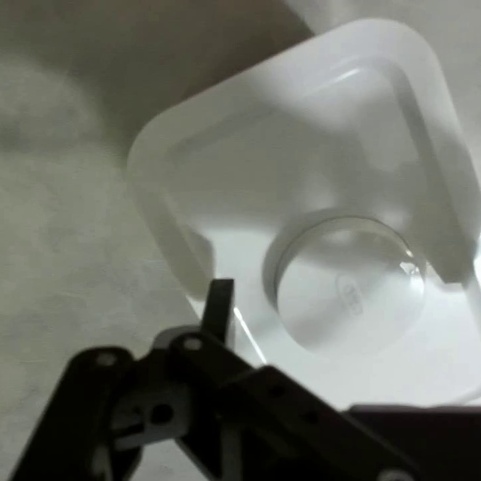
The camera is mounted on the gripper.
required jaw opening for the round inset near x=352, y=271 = 5.3cm
